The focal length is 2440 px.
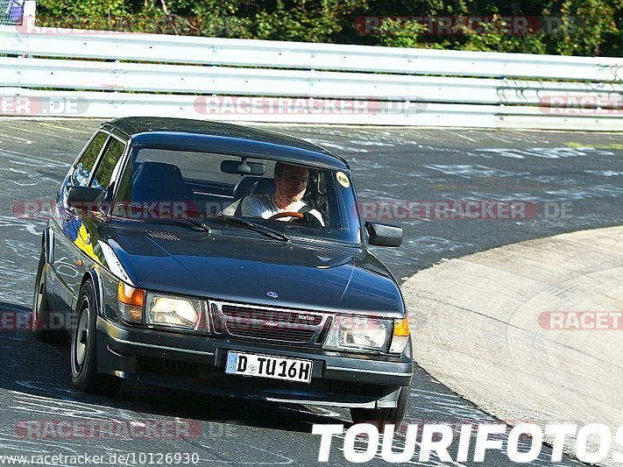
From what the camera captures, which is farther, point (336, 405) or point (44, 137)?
point (44, 137)

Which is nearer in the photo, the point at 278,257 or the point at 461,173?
the point at 278,257

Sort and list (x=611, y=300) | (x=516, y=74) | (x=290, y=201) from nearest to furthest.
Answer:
(x=290, y=201)
(x=611, y=300)
(x=516, y=74)

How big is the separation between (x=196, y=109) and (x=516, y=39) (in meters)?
15.8

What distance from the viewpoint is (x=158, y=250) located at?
13099 millimetres

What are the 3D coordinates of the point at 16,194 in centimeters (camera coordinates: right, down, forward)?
(-315, -41, 2601)

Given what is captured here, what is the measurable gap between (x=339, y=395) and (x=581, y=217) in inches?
748

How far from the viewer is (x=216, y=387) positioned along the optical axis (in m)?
12.2

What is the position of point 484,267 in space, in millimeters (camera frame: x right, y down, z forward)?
(1791, 353, 25208)

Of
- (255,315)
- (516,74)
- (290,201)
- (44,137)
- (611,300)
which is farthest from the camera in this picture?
(516,74)

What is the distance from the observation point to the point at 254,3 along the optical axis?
4893 centimetres

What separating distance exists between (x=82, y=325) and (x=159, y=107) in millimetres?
22627

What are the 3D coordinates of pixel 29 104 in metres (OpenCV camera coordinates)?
(-4.01, -1.83, 34.68)

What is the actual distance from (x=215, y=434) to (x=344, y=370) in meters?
0.73

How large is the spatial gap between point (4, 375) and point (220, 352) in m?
2.18

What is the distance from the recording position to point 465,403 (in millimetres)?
15690

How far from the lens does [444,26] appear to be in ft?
164

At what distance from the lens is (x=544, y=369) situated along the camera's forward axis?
1936 cm

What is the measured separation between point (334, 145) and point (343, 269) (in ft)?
72.5

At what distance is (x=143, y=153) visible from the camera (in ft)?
49.0

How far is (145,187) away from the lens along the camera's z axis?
14.6 metres

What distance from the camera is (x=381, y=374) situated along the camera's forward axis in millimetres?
12579

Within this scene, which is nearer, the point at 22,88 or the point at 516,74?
the point at 22,88
